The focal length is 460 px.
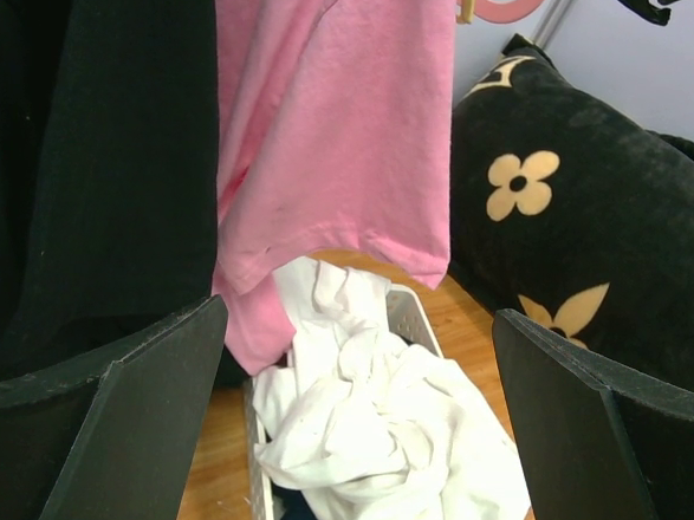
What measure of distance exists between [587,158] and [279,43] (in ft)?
1.625

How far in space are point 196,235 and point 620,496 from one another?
0.707ft

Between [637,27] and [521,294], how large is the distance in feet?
1.624

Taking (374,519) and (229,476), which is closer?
(374,519)

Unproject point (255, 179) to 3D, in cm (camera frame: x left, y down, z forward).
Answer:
(5.6, -5.0, 28.8)

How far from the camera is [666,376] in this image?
511 millimetres

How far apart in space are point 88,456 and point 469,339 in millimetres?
638

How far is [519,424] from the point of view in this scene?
12.3 cm

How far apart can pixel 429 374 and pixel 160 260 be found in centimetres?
27.6

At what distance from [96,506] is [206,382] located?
0.054 m

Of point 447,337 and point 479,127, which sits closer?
point 447,337

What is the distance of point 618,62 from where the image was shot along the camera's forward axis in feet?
2.506

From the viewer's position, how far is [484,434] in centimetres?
37.8

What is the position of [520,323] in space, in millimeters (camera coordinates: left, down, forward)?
(-48, 17, 125)

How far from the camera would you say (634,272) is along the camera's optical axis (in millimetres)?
530

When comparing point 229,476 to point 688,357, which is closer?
point 229,476

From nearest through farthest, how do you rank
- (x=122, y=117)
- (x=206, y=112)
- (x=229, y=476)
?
(x=122, y=117) < (x=206, y=112) < (x=229, y=476)

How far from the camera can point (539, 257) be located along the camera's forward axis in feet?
2.008

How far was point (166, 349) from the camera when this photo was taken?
0.107 m

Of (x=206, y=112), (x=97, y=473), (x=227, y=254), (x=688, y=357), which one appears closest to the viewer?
(x=97, y=473)

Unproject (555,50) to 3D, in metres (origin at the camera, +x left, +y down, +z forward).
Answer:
(-0.394, -0.398, 0.855)

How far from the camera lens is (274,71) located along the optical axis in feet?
0.887

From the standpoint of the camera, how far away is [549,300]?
60.9cm
